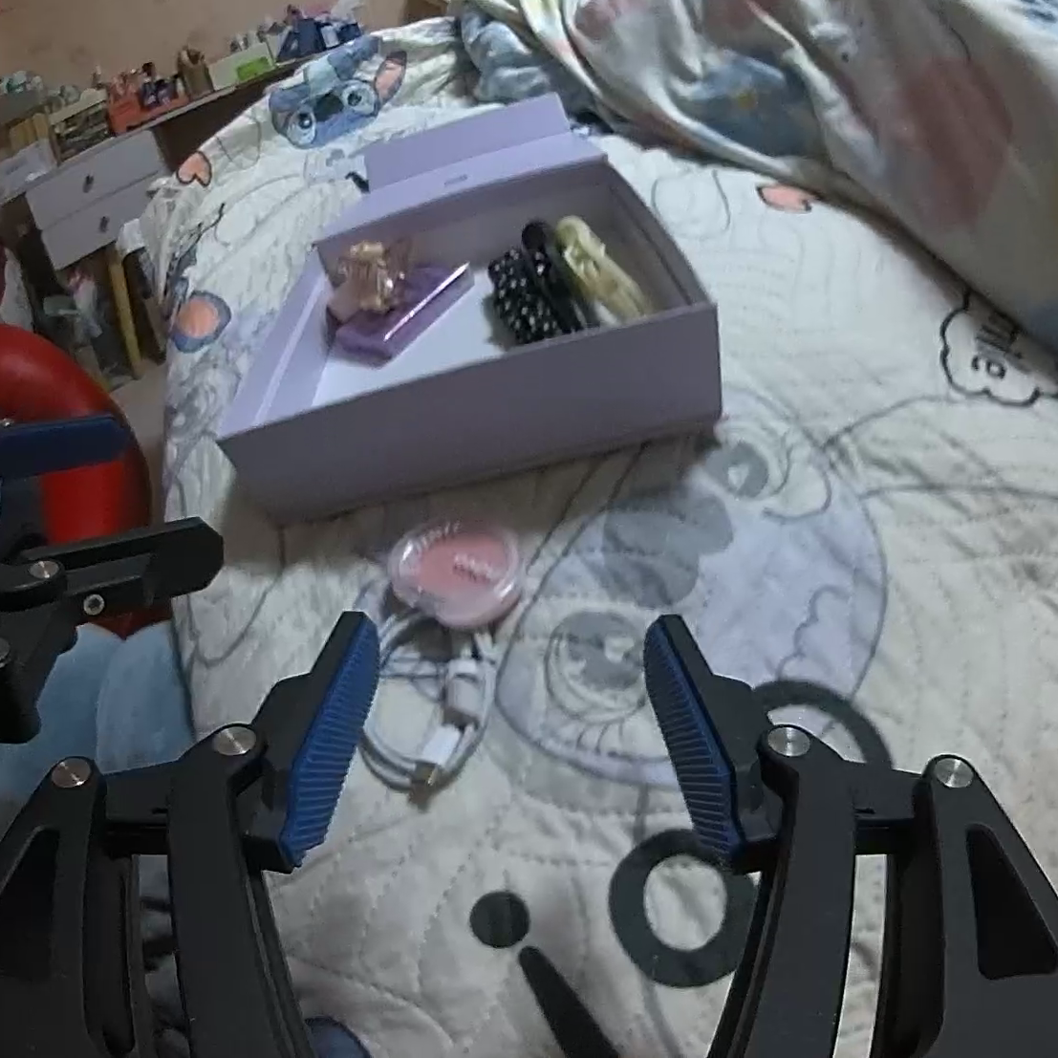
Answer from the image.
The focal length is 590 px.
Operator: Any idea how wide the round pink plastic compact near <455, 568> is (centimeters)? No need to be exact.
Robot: Approx. 5 centimeters.
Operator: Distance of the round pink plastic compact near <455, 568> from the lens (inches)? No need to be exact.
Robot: Approx. 9 inches.
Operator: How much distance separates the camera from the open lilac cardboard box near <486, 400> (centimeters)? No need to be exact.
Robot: Approx. 23 centimeters.
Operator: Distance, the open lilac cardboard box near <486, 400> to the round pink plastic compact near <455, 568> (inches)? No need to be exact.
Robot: Approx. 3 inches.
